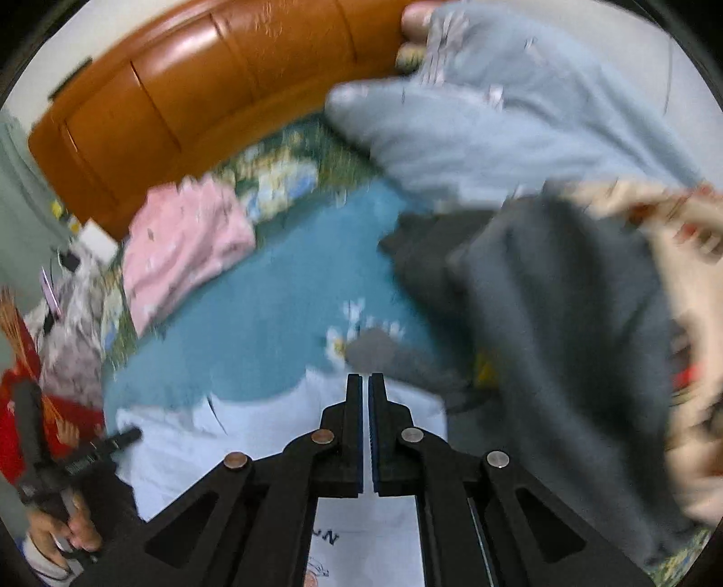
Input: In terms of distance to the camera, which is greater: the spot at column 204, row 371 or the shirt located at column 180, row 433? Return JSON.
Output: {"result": "spot at column 204, row 371"}
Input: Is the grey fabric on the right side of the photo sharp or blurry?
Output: Blurry
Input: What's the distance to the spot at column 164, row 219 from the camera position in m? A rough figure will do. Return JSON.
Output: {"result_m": 0.39}
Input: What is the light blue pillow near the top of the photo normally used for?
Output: It is normally used to rest the head on while lying down.
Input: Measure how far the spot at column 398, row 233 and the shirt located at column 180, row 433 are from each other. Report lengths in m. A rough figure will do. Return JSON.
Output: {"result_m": 0.40}
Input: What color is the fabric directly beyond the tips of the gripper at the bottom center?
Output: White
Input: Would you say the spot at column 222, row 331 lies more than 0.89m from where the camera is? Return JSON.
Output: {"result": false}
